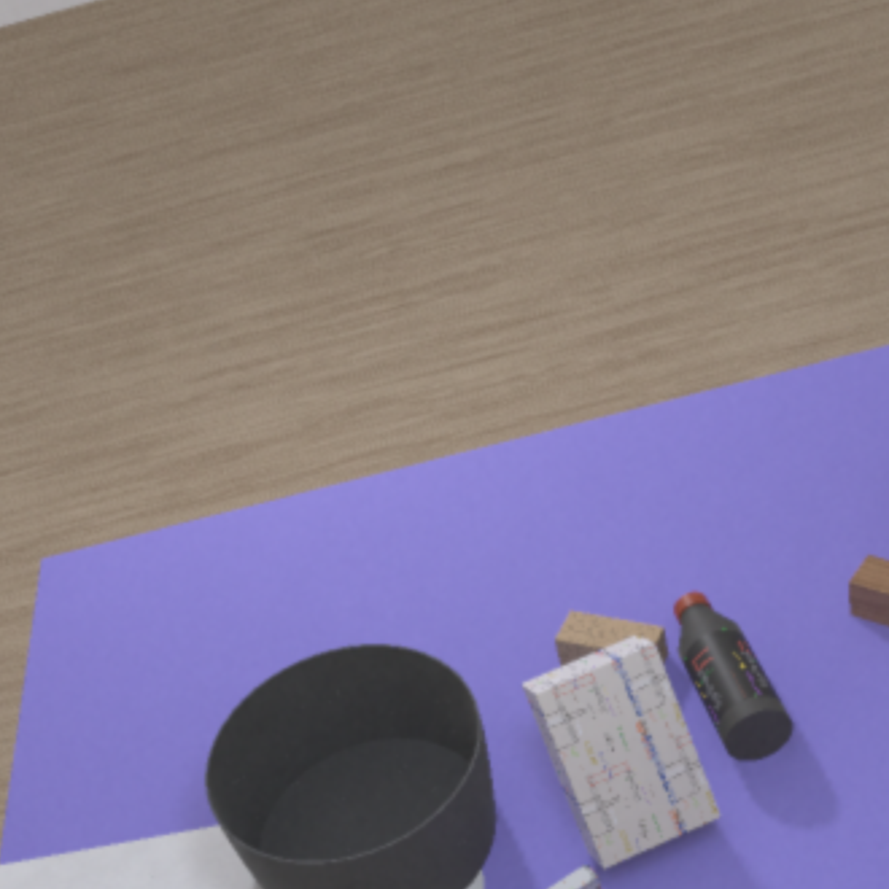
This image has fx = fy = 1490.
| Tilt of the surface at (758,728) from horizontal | 89° |
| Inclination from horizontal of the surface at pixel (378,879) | 86° |
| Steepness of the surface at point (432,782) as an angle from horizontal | 0° |
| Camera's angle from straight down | 54° |
